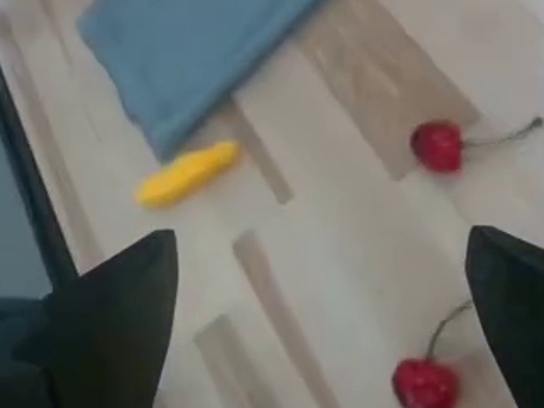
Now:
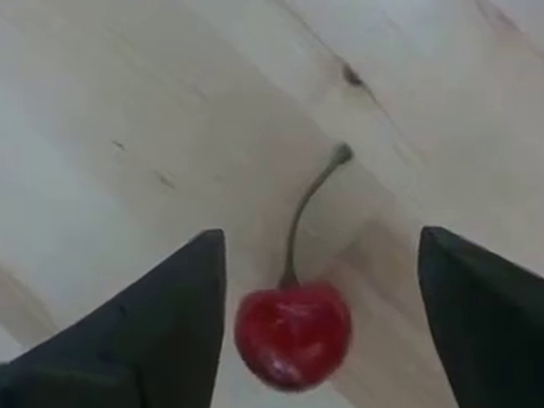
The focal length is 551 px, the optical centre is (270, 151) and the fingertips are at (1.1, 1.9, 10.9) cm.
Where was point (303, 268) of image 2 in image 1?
[443, 360]
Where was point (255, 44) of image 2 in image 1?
[439, 229]
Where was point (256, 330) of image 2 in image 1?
[404, 380]
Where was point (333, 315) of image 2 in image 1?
[449, 384]
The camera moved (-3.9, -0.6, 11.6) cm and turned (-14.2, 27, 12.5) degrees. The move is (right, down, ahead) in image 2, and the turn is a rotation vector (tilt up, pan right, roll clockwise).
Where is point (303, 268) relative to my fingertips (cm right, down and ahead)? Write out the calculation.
Match in image 1: (443, 360)
Lens distortion: small
Without the rotation = (443, 360) rotated by (14.2, -27, -12.5) degrees = (199, 197)
Shift in x = 199 - 303 = -104 px
Pixels from centre = 199 - 270 = -71 px
Depth = (focal length × move right - pixels from centre × move ahead) / shift = (551 × (-3.9) - (-71) × 11.6) / (-104) = (-2148.9 - (-823.6)) / (-104) = -1325.3 / (-104) = 12.7 cm
Right of the camera = (x - centre x) × depth / focal length = (303 - 270) × 12.7 / 551 = 0.8 cm
Down from the camera = (y - centre y) × depth / focal length = (268 - 151) × 12.7 / 551 = 2.7 cm
Offset = (right, down, depth) - fingertips = (0.8, 2.7, 12.7) - (1.1, 1.9, 10.9) = (-0.3, 0.8, 1.8) cm
Would the fingertips close on that exact spot? maybe
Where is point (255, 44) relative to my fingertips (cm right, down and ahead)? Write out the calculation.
Match in image 1: (439, 229)
Lens distortion: small
Without the rotation = (439, 229) rotated by (14.2, -27, -12.5) degrees = (172, 81)
Shift in x = 172 - 255 = -83 px
Pixels from centre = 172 - 270 = -98 px
Depth = (focal length × move right - pixels from centre × move ahead) / shift = (551 × (-3.9) - (-98) × 11.6) / (-83) = (-2148.9 - (-1136.8)) / (-83) = -1012.1 / (-83) = 12.2 cm
Right of the camera = (x - centre x) × depth / focal length = (255 - 270) × 12.2 / 551 = -0.3 cm
Down from the camera = (y - centre y) × depth / focal length = (44 - 151) × 12.2 / 551 = -2.4 cm
Offset = (right, down, depth) - fingertips = (-0.3, -2.4, 12.2) - (1.1, 1.9, 10.9) = (-1.4, -4.3, 1.3) cm
Would the fingertips close on that exact spot? no
